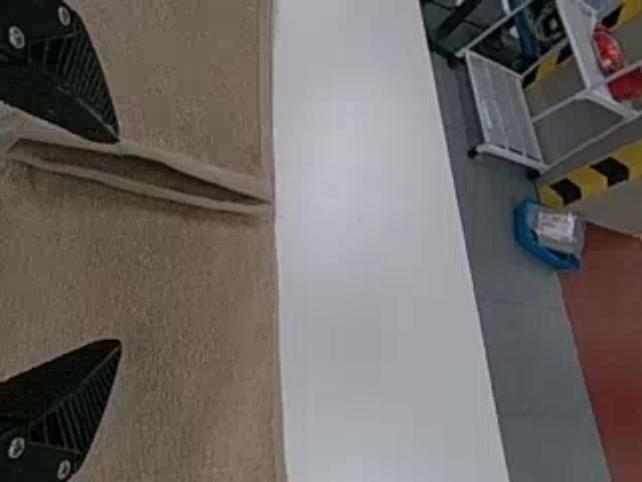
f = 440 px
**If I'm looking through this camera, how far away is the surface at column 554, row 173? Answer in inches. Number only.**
80.8

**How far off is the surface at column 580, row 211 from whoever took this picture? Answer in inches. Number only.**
84.5

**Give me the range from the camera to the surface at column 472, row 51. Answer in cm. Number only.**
216.6

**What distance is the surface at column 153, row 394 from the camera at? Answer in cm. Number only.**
22.5

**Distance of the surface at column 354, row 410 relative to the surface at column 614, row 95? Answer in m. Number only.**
1.855

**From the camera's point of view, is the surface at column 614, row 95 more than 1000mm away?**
yes

